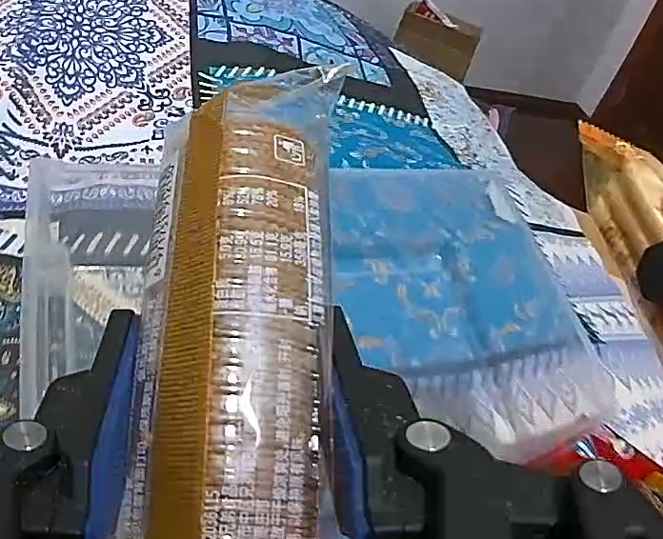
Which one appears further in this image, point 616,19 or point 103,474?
point 616,19

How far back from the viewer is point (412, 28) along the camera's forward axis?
126.6 cm

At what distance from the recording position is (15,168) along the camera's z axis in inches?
12.39

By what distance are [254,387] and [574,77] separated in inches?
90.34

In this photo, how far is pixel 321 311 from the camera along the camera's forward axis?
10.7cm

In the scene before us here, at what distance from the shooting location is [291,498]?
9.1cm

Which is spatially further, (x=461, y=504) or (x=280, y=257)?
(x=280, y=257)

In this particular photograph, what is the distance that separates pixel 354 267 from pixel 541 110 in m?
2.035

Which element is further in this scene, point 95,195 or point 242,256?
point 95,195

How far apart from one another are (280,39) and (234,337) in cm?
42.1

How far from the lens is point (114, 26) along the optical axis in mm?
393

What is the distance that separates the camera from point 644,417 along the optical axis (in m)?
0.351

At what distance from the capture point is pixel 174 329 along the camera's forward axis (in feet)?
0.327

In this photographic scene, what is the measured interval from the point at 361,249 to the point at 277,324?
0.870 feet

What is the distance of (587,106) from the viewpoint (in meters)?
2.148

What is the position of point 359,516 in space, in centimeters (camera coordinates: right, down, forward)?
(0.5, 3.3, 7.5)

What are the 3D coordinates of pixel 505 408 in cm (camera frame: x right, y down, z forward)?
(10.5, 8.4, 33.3)

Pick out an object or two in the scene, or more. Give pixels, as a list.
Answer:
- clear plastic box (429,285)
